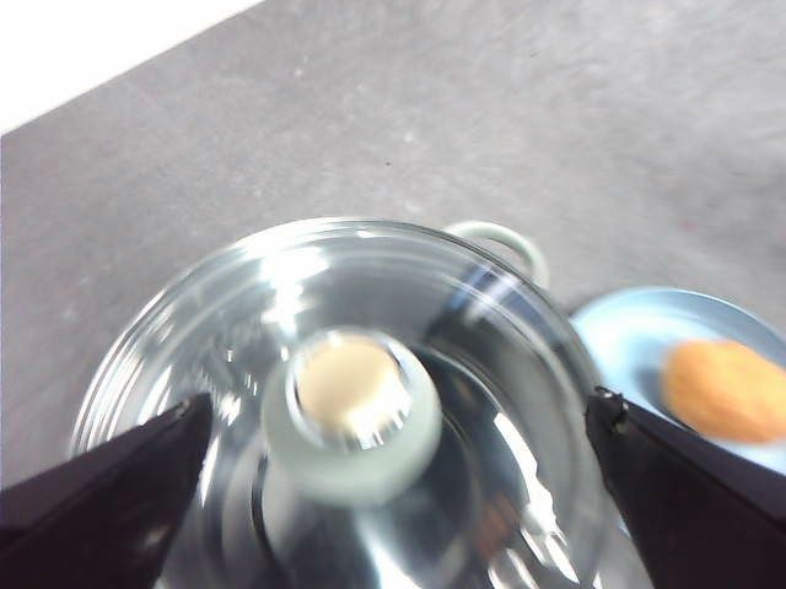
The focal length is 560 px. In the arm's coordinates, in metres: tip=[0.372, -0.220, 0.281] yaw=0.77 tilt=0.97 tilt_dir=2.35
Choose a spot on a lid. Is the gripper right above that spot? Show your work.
Lid: at (220, 330)
Where the gripper would land: (411, 570)
Offset right in the picture ≈ -0.093 m
Offset up in the picture ≈ 0.093 m
Picture right, in the arm's axes = (cos(yaw), sin(yaw)) = (cos(0.77), sin(0.77)) = (0.718, 0.696)
Picture up, in the arm's axes = (-sin(yaw), cos(yaw)) = (-0.696, 0.718)
Move = offset right * picture right + offset up * picture up = -0.093 * (0.718, 0.696) + 0.093 * (-0.696, 0.718) = (-0.132, 0.002) m
Goal = tip + move = (0.372, -0.220) + (-0.132, 0.002) = (0.240, -0.218) m
Distance to move = sqrt((-0.132)^2 + 0.002^2) = 0.132 m
Lined up (within 0.02 m)? 0.132 >= 0.02, so no
